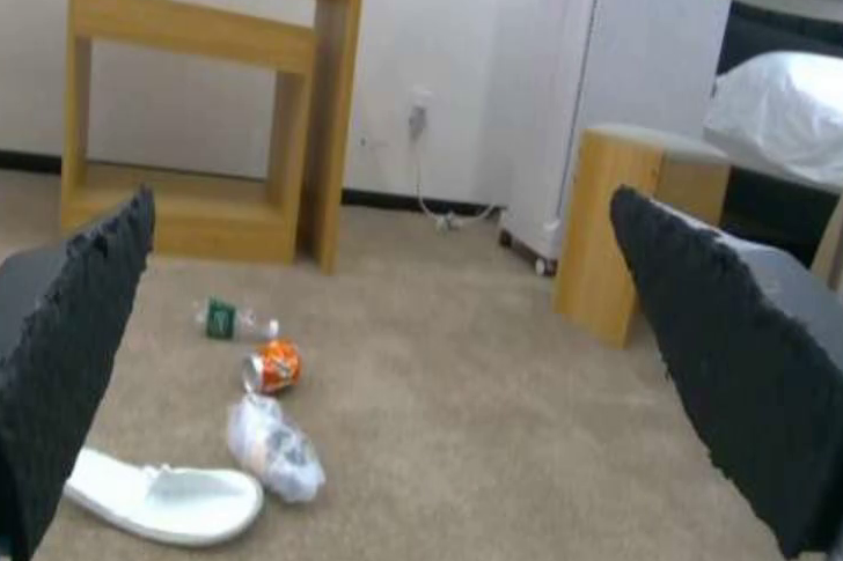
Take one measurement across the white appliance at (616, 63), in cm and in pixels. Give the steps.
Physical span ≈ 59.1 cm
Edge pixels: (531, 44), (711, 85)
Span in pixels = √((711 - 531)² + (85 - 44)²) = 185 px
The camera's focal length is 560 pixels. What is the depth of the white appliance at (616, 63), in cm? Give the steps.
Depth = focal length × physical span / span in pixels = 560 × 59.1 / 185 = 178.9 cm
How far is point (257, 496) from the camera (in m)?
0.712
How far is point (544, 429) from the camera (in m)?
1.045
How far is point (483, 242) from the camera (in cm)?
208.5
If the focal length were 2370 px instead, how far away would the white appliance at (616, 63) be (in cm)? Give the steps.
Depth = focal length × physical span / span in pixels = 2370 × 59.1 / 185 = 757.1 cm
